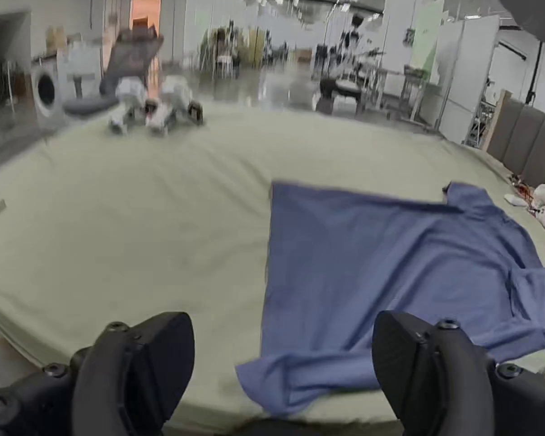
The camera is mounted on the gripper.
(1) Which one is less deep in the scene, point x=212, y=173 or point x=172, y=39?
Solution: Point x=212, y=173
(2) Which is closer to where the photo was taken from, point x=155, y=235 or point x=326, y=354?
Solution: Point x=326, y=354
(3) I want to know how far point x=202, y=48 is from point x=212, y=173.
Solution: About 6.83 m
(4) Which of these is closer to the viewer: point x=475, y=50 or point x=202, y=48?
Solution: Point x=475, y=50
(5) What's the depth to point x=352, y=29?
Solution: About 3.18 m
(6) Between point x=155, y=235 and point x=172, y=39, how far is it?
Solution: About 7.40 m
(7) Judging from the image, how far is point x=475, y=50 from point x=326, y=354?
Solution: About 3.59 m
